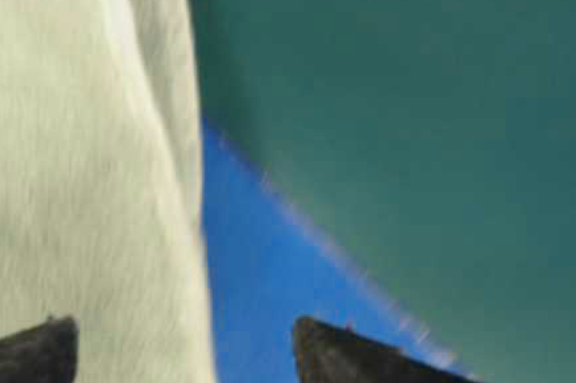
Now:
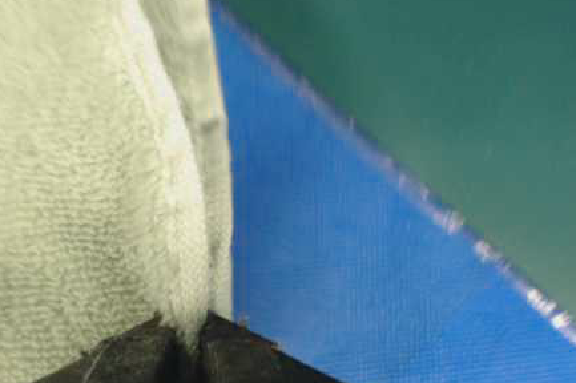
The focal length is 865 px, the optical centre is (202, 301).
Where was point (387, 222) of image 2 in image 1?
hidden
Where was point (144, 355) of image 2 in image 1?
on the gripper
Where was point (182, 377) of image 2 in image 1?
on the gripper
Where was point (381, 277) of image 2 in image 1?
out of view
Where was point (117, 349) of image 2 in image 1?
on the gripper
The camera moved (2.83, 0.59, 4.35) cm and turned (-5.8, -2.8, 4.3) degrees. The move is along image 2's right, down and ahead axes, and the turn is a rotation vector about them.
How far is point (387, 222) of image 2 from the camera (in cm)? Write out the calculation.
Same point in image 1: hidden, so can't triangulate
Depth by eye ≈ 20.9 cm
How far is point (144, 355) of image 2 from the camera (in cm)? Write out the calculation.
Same point in image 1: it moves with the camera, so can't triangulate
Depth by eye ≈ 12.4 cm
